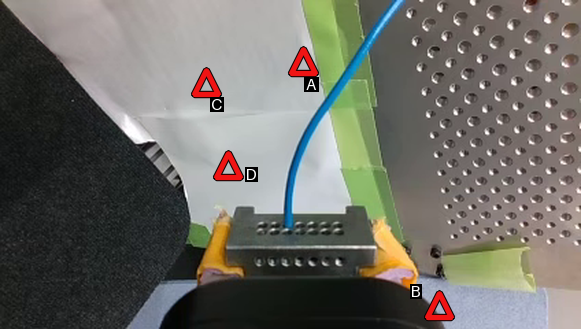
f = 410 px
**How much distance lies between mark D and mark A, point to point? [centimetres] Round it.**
Mark D and mark A sit about 19cm from each other.

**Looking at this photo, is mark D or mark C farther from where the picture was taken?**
Given mark D and mark C, the farther one from the lens is mark D.

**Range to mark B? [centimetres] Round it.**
The z-distance from the camera to mark B is 47cm.

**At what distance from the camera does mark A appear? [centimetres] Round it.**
The camera depth at mark A is 34cm.

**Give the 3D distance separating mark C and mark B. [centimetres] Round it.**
Straight-line distance, mark C to mark B: 35cm.

